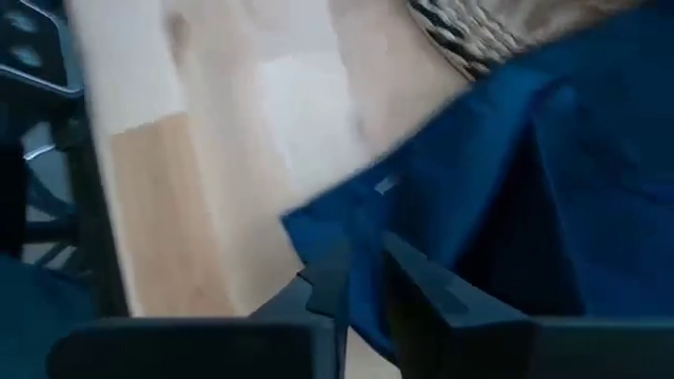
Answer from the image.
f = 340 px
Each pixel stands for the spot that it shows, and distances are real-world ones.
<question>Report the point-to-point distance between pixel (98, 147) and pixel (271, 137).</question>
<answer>0.096 m</answer>
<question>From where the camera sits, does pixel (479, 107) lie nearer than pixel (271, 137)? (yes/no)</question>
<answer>Yes</answer>
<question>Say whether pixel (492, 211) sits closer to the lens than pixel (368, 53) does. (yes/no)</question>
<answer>Yes</answer>
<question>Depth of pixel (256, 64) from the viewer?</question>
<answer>0.179 m</answer>
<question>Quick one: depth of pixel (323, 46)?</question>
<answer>0.177 m</answer>
